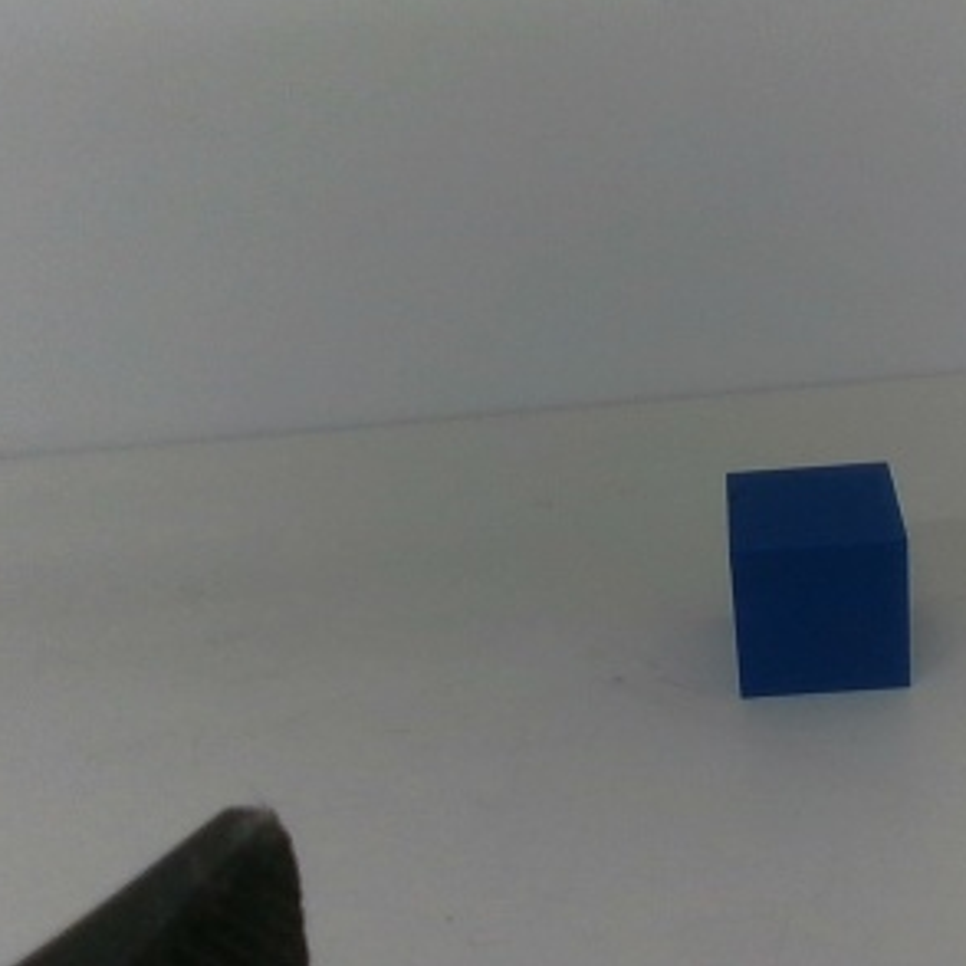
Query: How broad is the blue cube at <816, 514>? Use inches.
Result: To grasp the blue cube at <816, 514>, the gripper must open about 2.0 inches.
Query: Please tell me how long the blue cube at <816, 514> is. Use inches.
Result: The actual length of the blue cube at <816, 514> is close to 2.8 inches.
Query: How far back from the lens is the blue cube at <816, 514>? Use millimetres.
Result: The depth of the blue cube at <816, 514> is 444 millimetres.
